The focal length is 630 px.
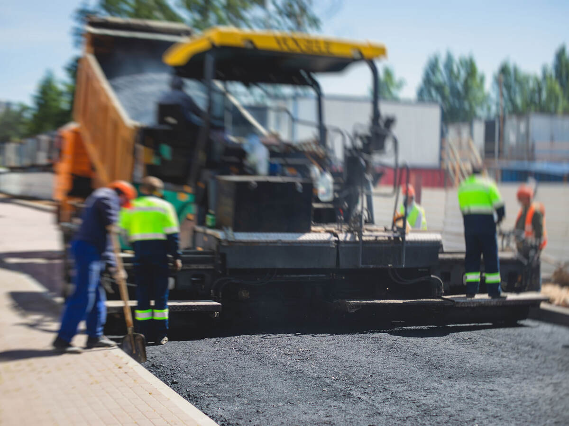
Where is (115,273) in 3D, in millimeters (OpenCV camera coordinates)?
(-1635, 589, 6121)

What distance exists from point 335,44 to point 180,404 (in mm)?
4325

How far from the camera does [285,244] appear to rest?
639 cm

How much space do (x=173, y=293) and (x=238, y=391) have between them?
195 centimetres

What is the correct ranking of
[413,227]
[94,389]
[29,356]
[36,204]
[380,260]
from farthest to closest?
[36,204], [413,227], [380,260], [29,356], [94,389]

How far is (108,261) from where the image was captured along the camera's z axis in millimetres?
6176

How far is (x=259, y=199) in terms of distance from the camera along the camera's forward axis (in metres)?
6.33

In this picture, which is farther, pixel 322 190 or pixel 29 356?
pixel 322 190

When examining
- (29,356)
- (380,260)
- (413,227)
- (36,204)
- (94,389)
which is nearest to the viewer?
(94,389)

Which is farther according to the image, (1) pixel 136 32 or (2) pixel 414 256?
(1) pixel 136 32

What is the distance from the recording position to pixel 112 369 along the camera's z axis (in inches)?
201

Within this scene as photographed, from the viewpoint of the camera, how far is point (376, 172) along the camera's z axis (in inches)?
291

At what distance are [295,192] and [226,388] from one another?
2.27 m

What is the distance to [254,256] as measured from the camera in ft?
20.7

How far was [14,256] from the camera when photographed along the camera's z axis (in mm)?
12562

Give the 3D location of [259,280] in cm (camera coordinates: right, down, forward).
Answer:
(-26, 70, 655)

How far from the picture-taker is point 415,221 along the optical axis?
9.22 metres

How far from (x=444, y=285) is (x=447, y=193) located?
6205 millimetres

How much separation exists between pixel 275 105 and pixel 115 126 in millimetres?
2076

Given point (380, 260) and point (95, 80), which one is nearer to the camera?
point (380, 260)

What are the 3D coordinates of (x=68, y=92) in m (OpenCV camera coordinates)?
(-10.34, -5.78, 30.22)

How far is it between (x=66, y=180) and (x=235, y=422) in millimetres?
7010

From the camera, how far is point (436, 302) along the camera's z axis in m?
6.88
